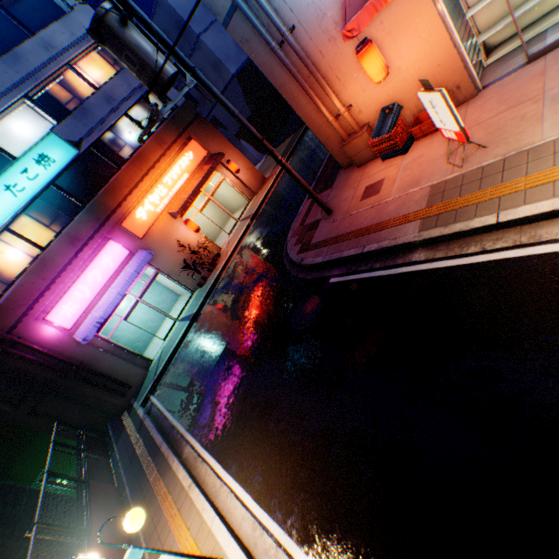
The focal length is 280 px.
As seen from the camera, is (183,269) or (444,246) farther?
(183,269)

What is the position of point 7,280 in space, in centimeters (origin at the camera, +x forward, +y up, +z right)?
(1203, -6, -1171)

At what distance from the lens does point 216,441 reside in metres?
7.22

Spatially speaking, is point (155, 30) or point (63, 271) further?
point (63, 271)

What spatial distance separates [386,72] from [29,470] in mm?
46901

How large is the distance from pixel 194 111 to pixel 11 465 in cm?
4087

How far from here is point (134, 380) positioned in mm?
13844

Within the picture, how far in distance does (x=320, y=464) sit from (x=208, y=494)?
10.6 ft

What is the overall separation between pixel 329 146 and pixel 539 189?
692cm

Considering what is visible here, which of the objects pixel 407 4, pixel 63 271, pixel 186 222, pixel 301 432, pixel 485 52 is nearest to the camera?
pixel 301 432

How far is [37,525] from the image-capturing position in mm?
5965

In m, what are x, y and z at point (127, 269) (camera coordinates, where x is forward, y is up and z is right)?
(14.14, 0.51, -7.67)

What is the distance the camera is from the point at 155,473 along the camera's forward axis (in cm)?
808

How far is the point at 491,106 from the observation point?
21.2 ft

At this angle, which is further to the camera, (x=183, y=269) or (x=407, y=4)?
(x=183, y=269)

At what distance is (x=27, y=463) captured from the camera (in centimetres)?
3102

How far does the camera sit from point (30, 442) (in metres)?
31.3

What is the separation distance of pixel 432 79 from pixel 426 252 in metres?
4.93

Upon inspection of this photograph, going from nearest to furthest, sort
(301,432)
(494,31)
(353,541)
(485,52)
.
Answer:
(353,541), (301,432), (494,31), (485,52)

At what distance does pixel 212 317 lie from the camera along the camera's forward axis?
496 inches

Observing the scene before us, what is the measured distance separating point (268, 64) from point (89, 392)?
49.2ft

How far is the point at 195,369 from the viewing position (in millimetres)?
10727

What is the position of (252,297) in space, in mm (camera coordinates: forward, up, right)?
(10641, -682, -1014)
